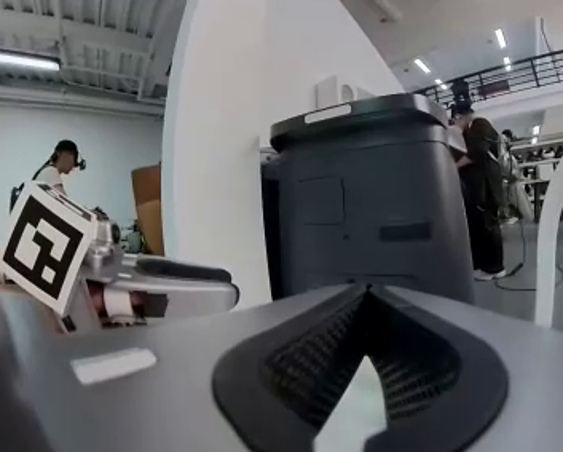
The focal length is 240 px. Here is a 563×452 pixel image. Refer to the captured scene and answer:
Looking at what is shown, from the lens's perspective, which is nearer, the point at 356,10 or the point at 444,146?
the point at 444,146

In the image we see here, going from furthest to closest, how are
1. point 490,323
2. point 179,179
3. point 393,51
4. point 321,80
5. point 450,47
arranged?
point 393,51 → point 450,47 → point 321,80 → point 179,179 → point 490,323

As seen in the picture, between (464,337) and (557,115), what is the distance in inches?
245.50

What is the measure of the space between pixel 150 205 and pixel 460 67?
6584 mm

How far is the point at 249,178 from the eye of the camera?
0.693 m

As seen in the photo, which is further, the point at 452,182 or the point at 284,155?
the point at 284,155

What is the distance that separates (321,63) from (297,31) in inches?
14.82

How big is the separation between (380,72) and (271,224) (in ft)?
9.616

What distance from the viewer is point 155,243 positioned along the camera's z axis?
5.340 feet

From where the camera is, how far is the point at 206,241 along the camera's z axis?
63.6cm

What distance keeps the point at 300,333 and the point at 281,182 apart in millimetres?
690

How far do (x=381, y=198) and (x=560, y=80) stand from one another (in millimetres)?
5860

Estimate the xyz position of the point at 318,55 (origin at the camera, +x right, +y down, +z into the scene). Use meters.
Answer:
(0.249, -1.590, 1.906)

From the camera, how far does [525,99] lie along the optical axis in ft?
8.918

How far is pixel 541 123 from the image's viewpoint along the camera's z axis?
2.850 metres

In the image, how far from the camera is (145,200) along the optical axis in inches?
61.24

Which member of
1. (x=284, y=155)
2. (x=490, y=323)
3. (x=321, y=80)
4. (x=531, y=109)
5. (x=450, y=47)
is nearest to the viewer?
(x=490, y=323)

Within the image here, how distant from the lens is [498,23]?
247.0cm

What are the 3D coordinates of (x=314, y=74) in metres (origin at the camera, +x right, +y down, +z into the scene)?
(0.228, -1.350, 1.895)

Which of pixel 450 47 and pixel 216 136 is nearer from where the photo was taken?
pixel 216 136

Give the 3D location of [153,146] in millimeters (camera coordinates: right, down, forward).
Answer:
(-1748, -959, 3156)

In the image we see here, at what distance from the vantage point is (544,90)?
2310 millimetres

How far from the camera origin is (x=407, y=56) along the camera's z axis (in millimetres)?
4480
